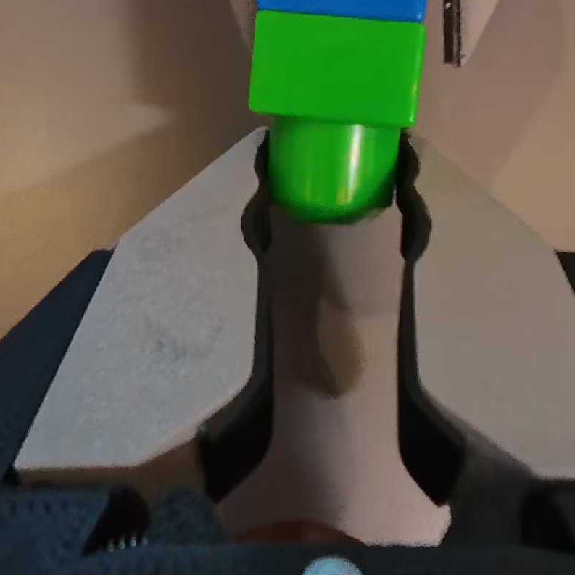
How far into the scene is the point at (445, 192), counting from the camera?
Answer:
4.1 inches
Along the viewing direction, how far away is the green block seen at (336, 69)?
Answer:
3.9 inches
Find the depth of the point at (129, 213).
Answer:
6.4 inches
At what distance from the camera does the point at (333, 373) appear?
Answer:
6.4 inches
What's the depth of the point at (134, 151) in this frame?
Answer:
6.5 inches
